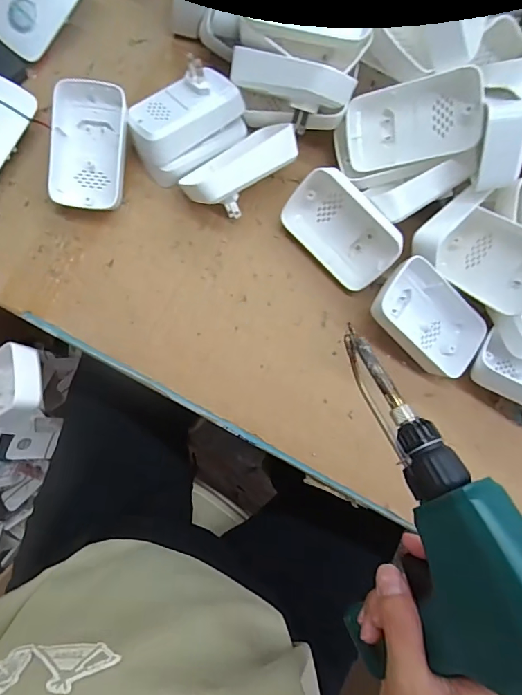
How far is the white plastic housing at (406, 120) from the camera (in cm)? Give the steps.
Endpoints: (344, 135), (483, 104)
True size ≈ 11.5 cm
Size in the image = √((483 − 344)² + (135 − 104)²) = 142 px
Focal length ≈ 450 px
Depth = focal length × true size / size in the image = 450 × 11.5 / 142 = 36.4 cm
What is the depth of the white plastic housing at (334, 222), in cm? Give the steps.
Endpoints: (298, 185), (385, 272)
True size ≈ 10.2 cm
Size in the image = √((385 − 298)² + (272 − 185)²) = 123 px
Depth = focal length × true size / size in the image = 450 × 10.2 / 123 = 37.3 cm
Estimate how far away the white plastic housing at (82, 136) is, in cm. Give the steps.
Endpoints: (91, 80), (84, 210)
True size ≈ 10.8 cm
Size in the image = √((91 − 84)² + (210 − 80)²) = 130 px
Depth = focal length × true size / size in the image = 450 × 10.8 / 130 = 37.4 cm
